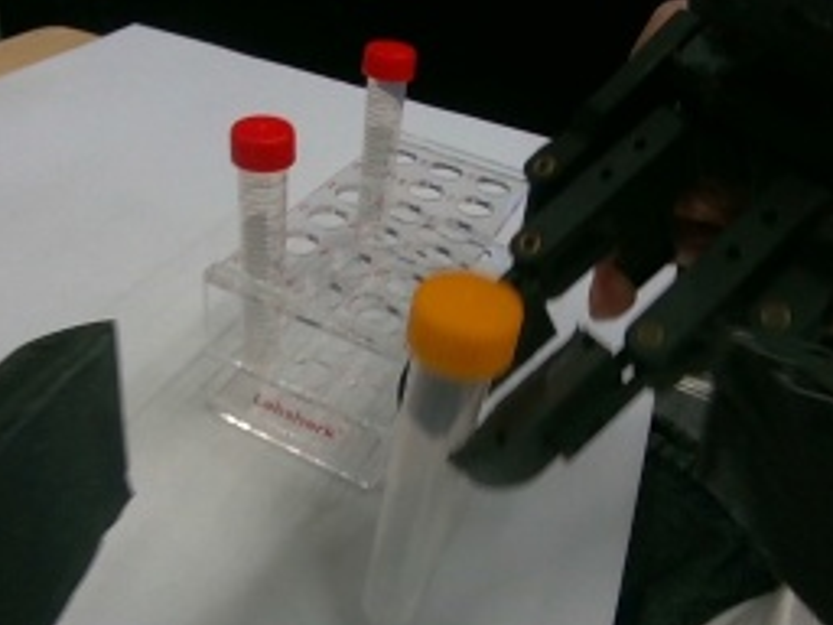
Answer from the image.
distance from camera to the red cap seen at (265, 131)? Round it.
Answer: About 0.22 metres
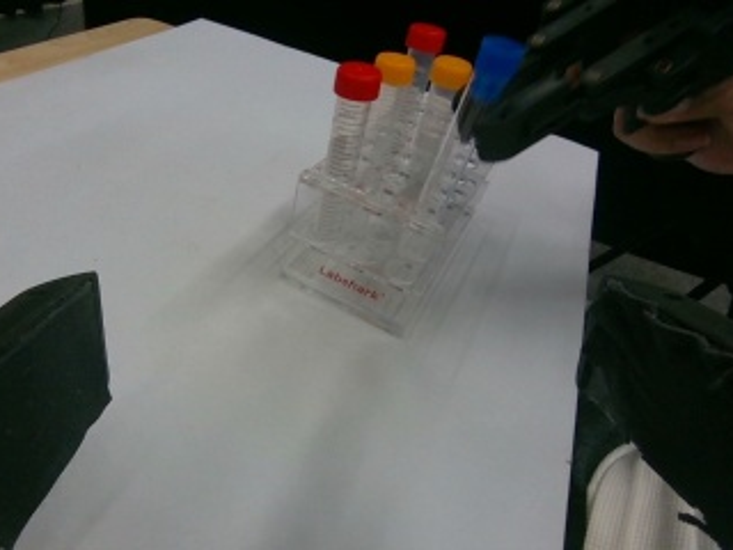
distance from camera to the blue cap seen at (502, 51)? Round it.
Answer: About 0.19 metres
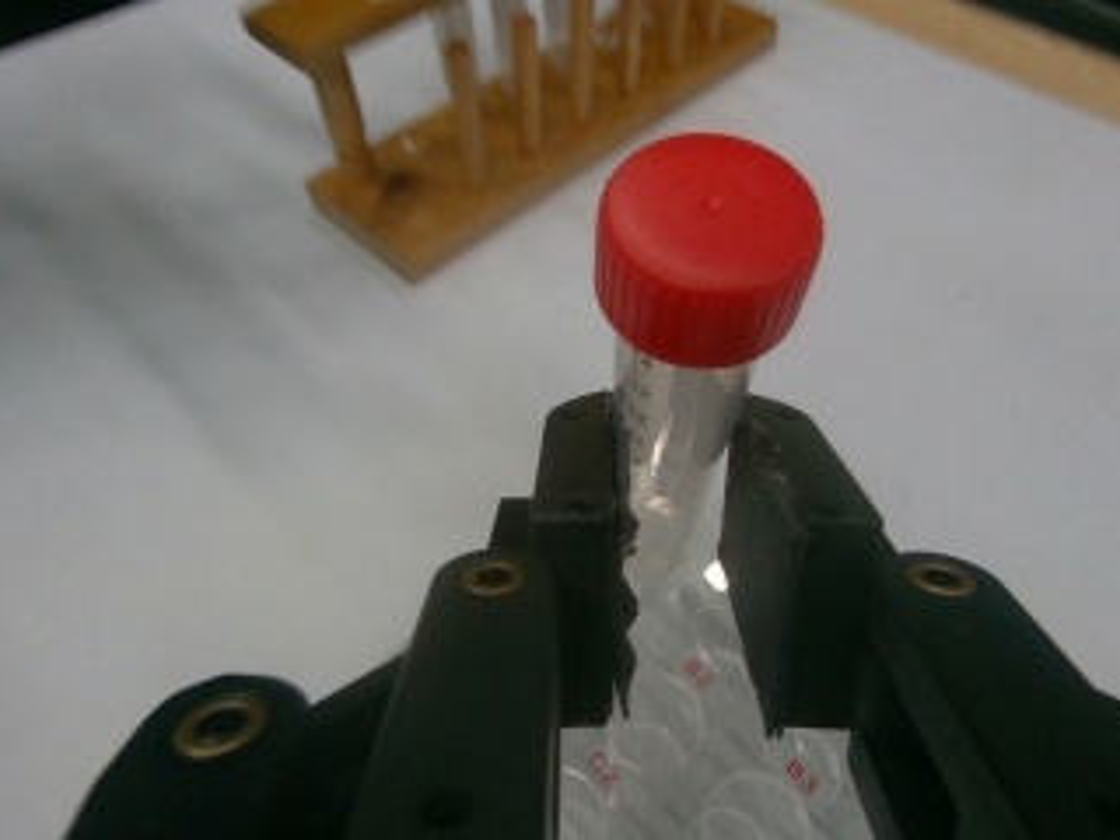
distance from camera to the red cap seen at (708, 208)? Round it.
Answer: About 0.06 metres
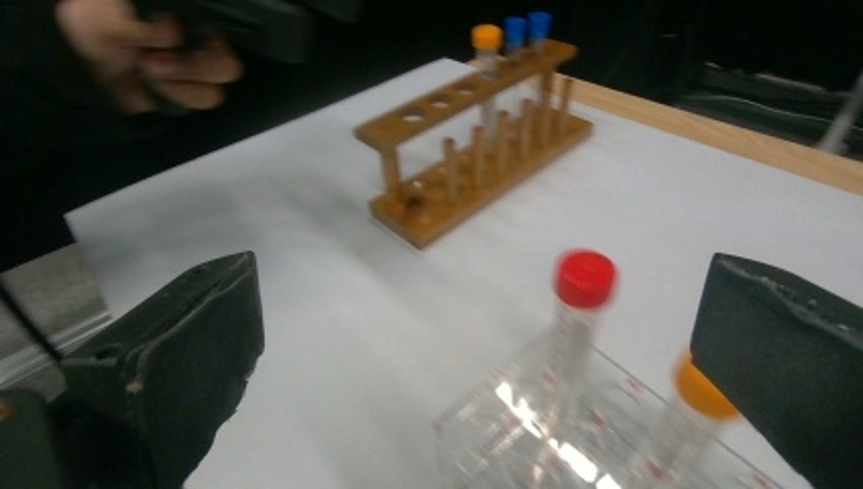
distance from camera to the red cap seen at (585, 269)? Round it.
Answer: About 0.15 metres
